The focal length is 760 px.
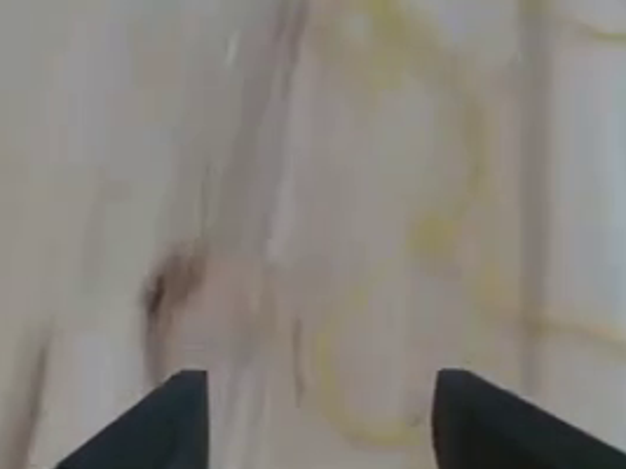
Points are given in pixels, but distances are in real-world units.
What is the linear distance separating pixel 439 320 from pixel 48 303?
0.430 feet

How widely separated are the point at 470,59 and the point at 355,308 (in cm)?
13.3

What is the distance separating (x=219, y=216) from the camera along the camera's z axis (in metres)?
0.255

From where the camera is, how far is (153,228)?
24.5cm

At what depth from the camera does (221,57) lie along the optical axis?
0.938 ft

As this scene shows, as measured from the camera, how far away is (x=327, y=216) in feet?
0.885

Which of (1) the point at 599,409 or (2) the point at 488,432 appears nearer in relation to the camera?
(2) the point at 488,432

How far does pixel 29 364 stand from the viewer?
212 mm

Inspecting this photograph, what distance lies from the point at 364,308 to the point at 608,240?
11.5cm

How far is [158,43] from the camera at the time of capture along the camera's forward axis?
0.279 m

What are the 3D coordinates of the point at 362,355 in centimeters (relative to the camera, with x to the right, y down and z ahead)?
(1.6, 4.0, 25.0)

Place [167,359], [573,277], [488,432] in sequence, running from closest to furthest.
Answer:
1. [488,432]
2. [167,359]
3. [573,277]

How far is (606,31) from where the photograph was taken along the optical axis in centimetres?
37.0

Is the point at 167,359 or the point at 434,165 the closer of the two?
the point at 167,359

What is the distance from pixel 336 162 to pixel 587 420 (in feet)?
0.416

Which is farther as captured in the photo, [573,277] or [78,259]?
[573,277]

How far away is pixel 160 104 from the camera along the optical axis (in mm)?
267

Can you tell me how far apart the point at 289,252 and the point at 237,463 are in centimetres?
7.4

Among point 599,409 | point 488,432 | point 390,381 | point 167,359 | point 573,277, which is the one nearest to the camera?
point 488,432

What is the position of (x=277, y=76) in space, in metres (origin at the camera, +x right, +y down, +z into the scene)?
(-0.014, -0.059, 0.291)

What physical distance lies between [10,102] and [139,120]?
43 millimetres

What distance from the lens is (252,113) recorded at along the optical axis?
279 mm

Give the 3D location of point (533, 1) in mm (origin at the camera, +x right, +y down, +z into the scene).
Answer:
(99, -106, 362)
